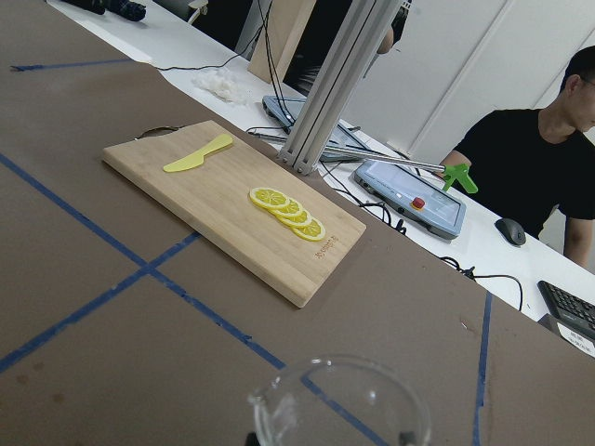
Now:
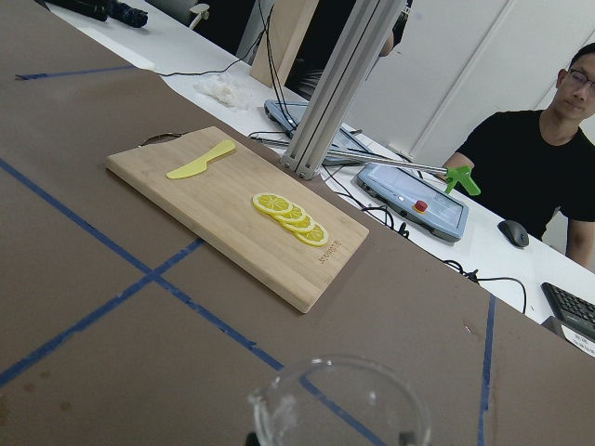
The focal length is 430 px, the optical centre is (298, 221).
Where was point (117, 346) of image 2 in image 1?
[111, 338]
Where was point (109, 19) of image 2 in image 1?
[107, 12]
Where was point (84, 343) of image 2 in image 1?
[77, 335]
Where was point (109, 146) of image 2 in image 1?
[105, 138]
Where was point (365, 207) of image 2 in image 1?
[363, 203]
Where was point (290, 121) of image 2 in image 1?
[288, 117]
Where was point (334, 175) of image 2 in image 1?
[331, 171]
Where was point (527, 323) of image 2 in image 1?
[523, 321]
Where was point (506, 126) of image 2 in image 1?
[504, 125]
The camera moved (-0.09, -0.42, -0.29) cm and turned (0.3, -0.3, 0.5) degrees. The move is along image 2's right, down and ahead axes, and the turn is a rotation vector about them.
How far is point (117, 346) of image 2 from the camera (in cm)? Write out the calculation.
Same point in image 1: (111, 338)
Lens distortion: small
Corrected for the turn = (111, 338) rotated by (-0.3, 0.3, -0.5) degrees = (114, 342)
Shift in y = 342 - 346 = -4 px, too small to triangulate
Depth ≈ 38.5 cm
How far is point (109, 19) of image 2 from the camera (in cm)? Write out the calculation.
Same point in image 1: (107, 12)
Lens distortion: small
Corrected for the turn = (107, 12) rotated by (-0.3, 0.3, -0.5) degrees = (108, 17)
Shift in y = 17 - 19 = -2 px, too small to triangulate
Depth ≈ 129.5 cm
